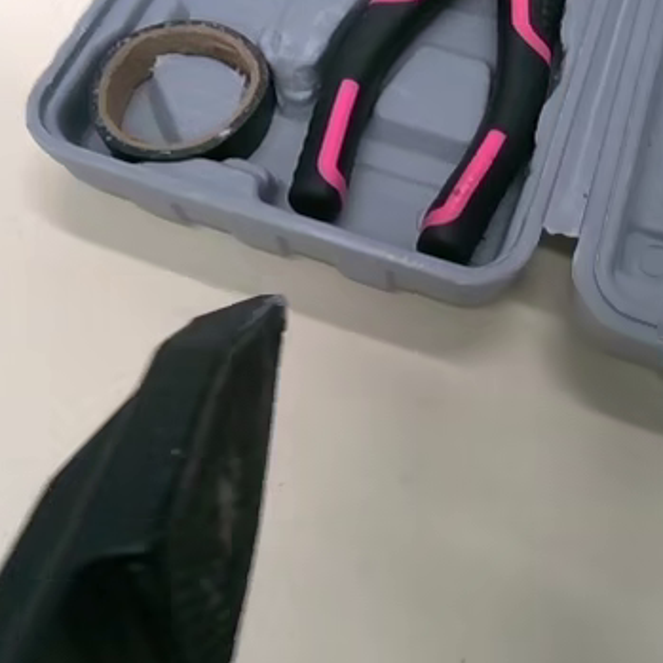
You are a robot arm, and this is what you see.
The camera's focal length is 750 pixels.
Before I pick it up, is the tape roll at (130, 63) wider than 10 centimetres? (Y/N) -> N.
